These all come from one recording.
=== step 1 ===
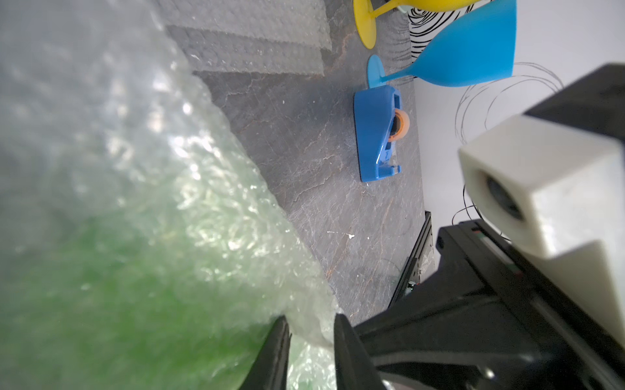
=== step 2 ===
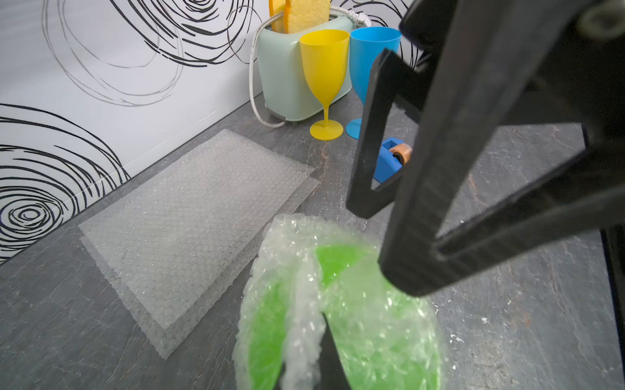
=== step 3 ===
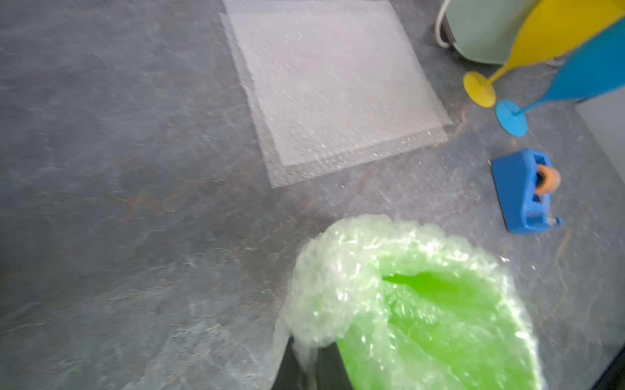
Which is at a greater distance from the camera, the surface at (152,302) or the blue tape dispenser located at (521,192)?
the blue tape dispenser located at (521,192)

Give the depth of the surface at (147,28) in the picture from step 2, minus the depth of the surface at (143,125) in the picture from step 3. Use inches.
6.0 in

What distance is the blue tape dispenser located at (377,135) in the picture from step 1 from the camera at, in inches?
11.5 in

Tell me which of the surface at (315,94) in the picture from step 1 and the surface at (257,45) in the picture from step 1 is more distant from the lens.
the surface at (315,94) in the picture from step 1

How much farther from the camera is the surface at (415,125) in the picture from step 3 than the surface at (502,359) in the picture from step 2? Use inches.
4.9 in

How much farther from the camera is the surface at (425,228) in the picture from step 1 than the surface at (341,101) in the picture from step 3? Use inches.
12.5 in

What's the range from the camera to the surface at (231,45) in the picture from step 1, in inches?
5.8 in

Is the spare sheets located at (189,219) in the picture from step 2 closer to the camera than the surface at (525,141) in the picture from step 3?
yes

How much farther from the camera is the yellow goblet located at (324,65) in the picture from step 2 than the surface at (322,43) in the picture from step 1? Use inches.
5.3 in

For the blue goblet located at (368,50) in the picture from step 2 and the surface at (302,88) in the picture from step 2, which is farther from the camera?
the surface at (302,88) in the picture from step 2

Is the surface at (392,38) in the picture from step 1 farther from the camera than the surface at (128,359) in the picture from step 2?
yes

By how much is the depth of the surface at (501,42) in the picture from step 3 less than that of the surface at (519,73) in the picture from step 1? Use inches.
4.5 in

